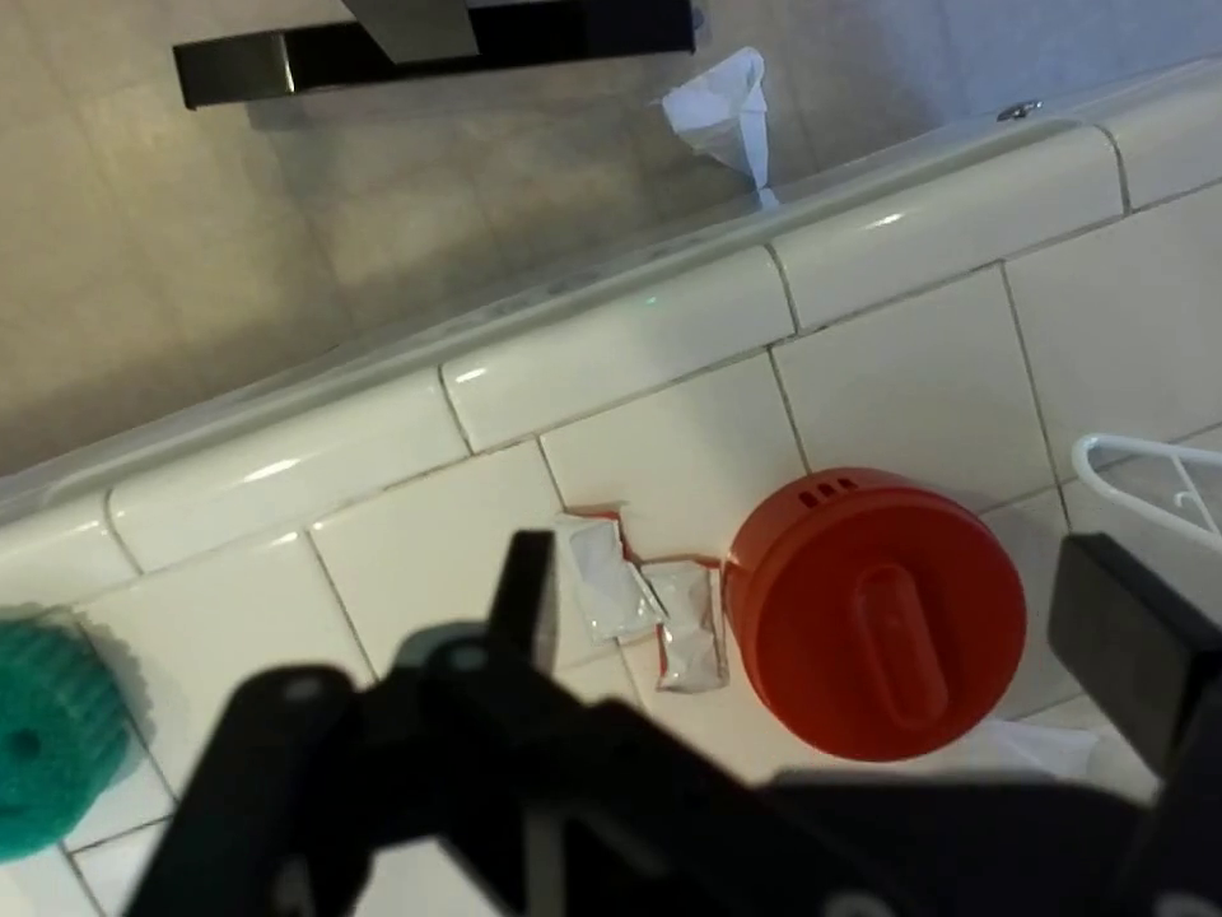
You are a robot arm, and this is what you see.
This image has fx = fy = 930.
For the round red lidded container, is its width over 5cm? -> Yes.
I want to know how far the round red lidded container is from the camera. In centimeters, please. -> Around 37.7cm.
